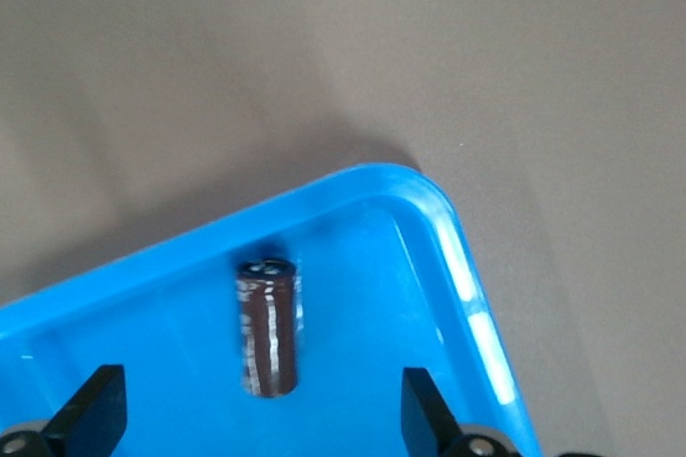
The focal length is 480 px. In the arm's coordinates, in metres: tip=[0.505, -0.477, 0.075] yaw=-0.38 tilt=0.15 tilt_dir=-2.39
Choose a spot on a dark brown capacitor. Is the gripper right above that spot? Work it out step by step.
Dark brown capacitor: pixel (266, 326)
Where the gripper would land: (278, 322)
Offset right in the picture ≈ -0.006 m
Offset up in the picture ≈ -0.002 m
Picture right, in the arm's axes = (cos(yaw), sin(yaw)) = (cos(-0.38), sin(-0.38)) = (0.929, -0.371)
Picture up, in the arm's axes = (-sin(yaw), cos(yaw)) = (0.371, 0.929)
Move = offset right × picture right + offset up × picture up = -0.006 × (0.929, -0.371) + (-0.002) × (0.371, 0.929) = (-0.006, 0.000) m
Target = tip + move = (0.505, -0.477) + (-0.006, 0.000) = (0.499, -0.477) m
Distance to move = √((-0.006)² + 0.000²) = 0.006 m
Lined up (within 0.02 m)? 0.006 < 0.02, so yes
